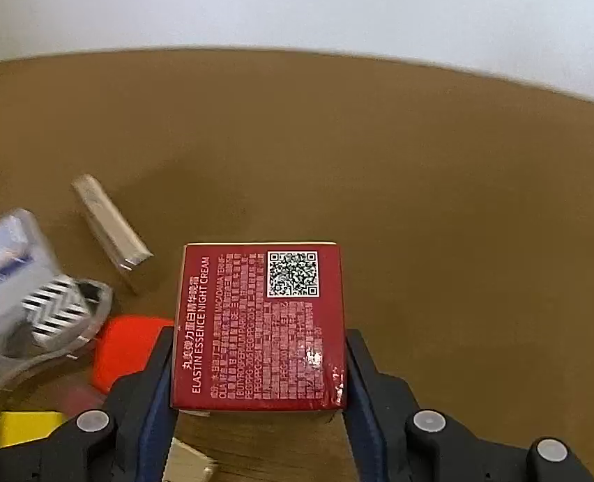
Work out how far the surface at (181, 192) is from the surface at (325, 438). (in centimetres)
Answer: 16.8 cm
Estimate how far from the lens the surface at (325, 438) is. (in centimetres)
Answer: 17.8 cm
Distance from camera to the surface at (181, 192): does it exceed 60 cm? (Y/N)
Answer: N
What's the range from the camera to the surface at (513, 144), in centimetres?
Answer: 31.2 cm
Identify the one closer to the camera: the surface at (295, 185) or the surface at (104, 240).
Answer: the surface at (104, 240)
